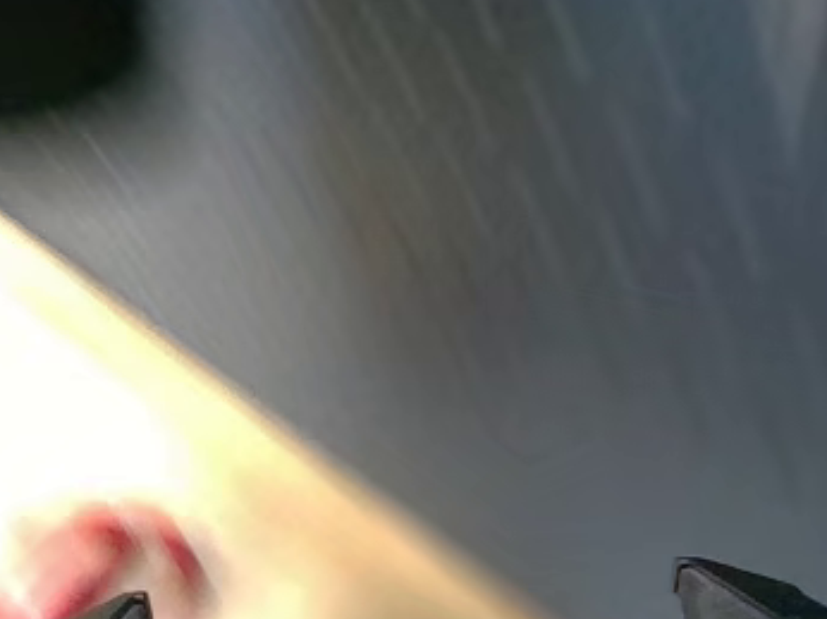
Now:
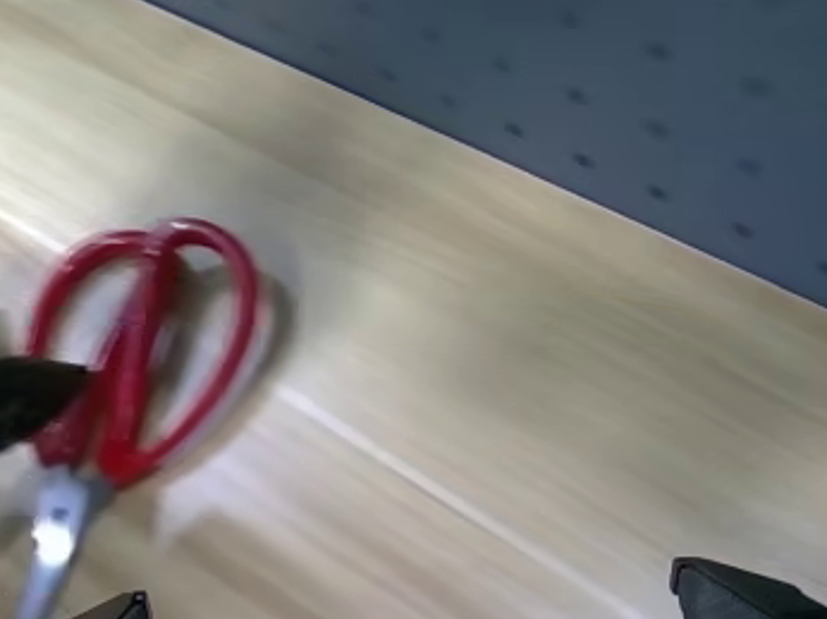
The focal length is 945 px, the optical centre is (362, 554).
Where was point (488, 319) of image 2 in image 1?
[345, 601]
